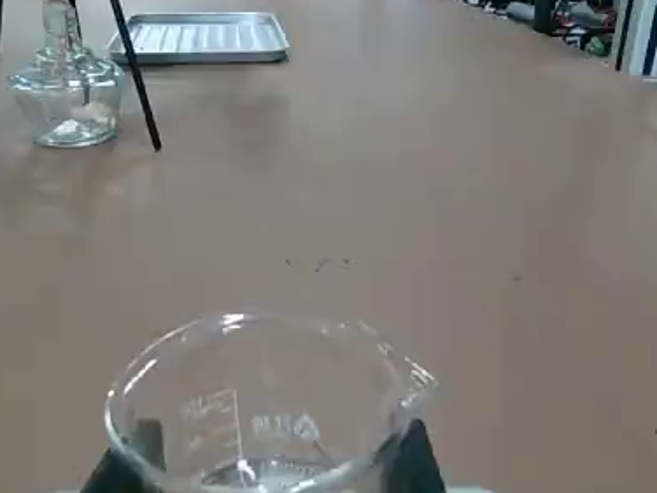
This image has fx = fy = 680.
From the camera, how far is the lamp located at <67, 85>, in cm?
45.5 centimeters
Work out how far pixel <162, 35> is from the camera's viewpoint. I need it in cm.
80.2 centimeters
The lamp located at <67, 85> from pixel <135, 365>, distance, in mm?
346 millimeters
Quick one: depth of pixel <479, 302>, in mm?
308 millimeters
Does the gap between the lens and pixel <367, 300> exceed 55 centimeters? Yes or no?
No
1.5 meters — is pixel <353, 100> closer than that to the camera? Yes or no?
Yes
